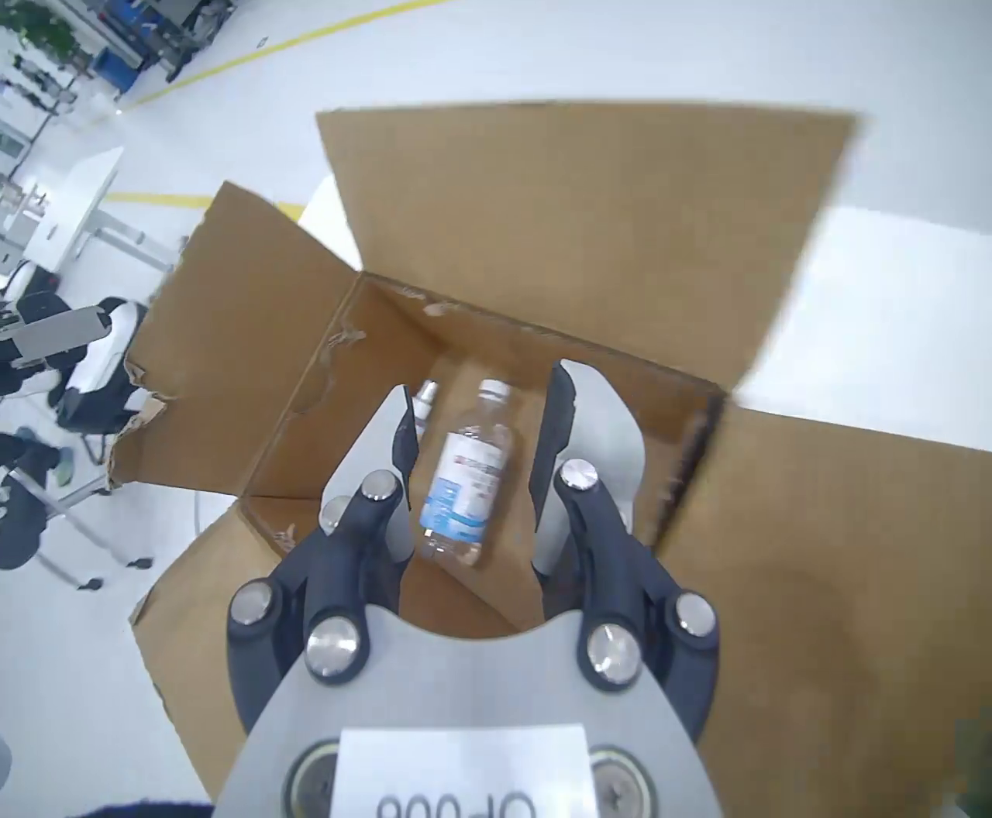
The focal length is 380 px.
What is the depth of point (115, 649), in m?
1.514
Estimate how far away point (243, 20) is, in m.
3.177
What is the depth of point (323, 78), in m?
2.128
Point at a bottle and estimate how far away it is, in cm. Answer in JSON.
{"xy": [456, 512], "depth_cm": 34.1}
